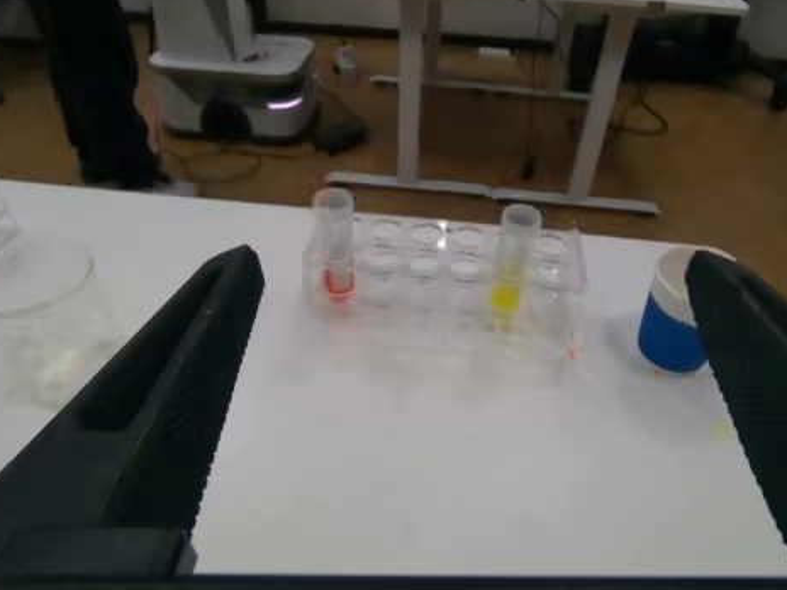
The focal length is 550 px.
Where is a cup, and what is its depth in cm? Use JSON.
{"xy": [669, 343], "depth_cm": 44.7}
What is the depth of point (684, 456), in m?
0.418
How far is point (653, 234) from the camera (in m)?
1.861
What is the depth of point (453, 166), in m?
2.126
